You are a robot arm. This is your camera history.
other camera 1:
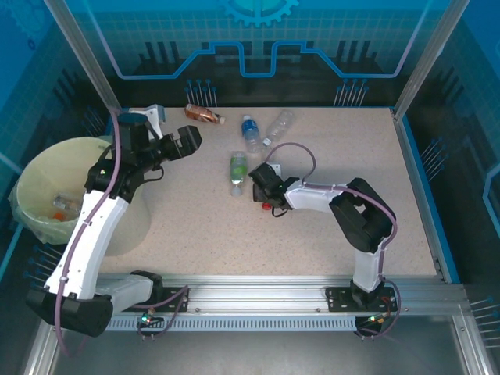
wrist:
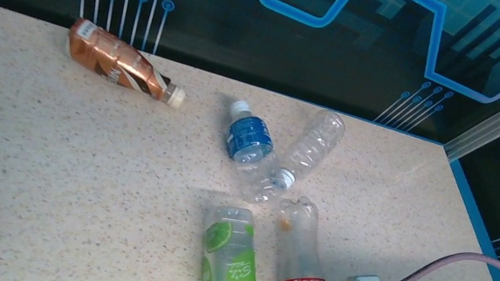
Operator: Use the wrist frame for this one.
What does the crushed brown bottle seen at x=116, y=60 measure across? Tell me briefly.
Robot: About 0.051 m.
